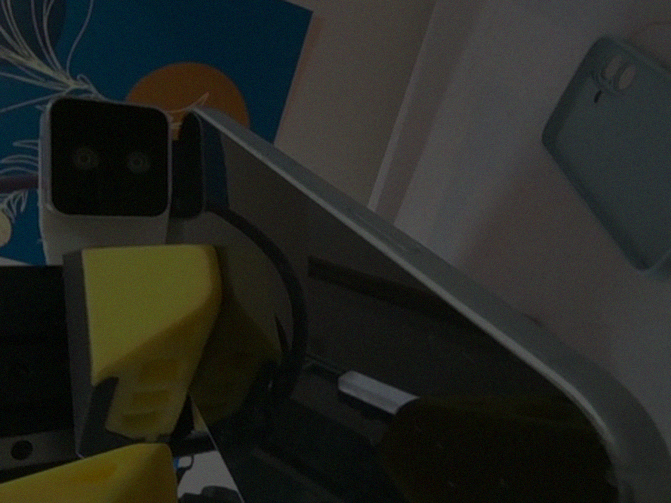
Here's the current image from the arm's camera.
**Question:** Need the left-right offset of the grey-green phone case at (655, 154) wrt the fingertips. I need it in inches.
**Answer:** 5.7 right

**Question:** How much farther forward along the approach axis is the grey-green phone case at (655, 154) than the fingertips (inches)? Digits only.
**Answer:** 8.1

